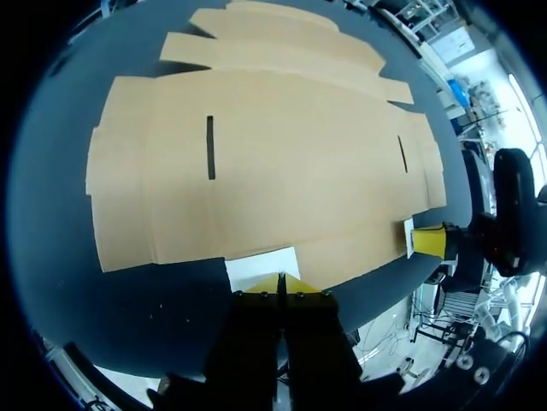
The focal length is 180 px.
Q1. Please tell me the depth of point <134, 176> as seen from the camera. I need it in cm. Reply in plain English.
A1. The range from the camera to point <134, 176> is 8.6cm.

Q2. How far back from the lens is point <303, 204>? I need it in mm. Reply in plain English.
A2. In camera coordinates, point <303, 204> has a depth of 122mm.

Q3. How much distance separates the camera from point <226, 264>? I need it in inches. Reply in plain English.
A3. Point <226, 264> lies at roughly 4.0in from the camera.

